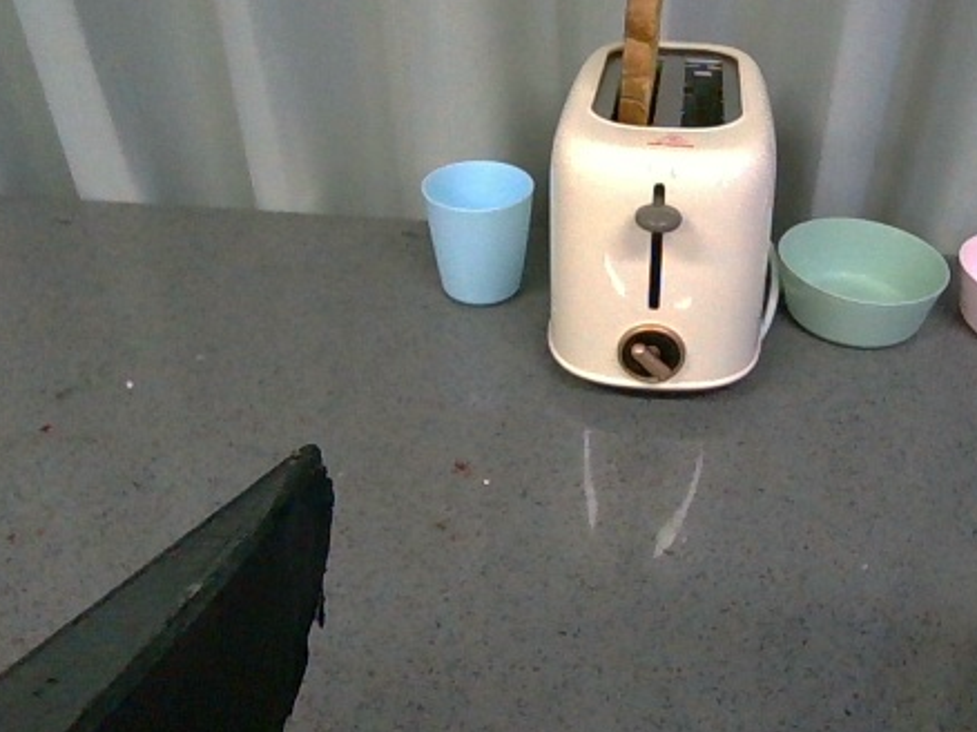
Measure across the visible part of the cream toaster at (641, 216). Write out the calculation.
Real size: about 12.3 cm
Edges: (552, 216), (770, 216)
Apparent size = 770 - 552 = 218 px
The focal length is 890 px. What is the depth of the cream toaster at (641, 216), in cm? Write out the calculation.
Depth = focal length * real size / apparent size = 890 * 12.3 / 218 = 50.2 cm
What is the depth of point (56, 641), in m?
0.068
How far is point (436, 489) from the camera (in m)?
0.489
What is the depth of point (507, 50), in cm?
68.6
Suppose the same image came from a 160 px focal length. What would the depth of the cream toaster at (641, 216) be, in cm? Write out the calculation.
Depth = focal length * real size / apparent size = 160 * 12.3 / 218 = 9.0 cm
